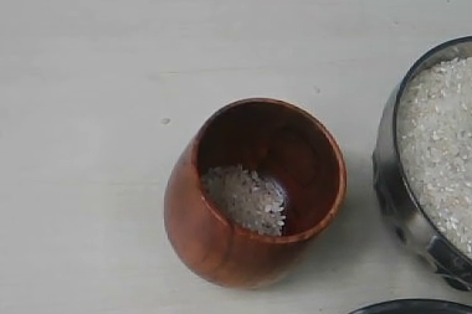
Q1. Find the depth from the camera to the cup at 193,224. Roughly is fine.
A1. roughly 25cm

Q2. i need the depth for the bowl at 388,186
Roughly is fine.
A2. roughly 29cm

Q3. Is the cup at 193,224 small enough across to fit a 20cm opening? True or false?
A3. true

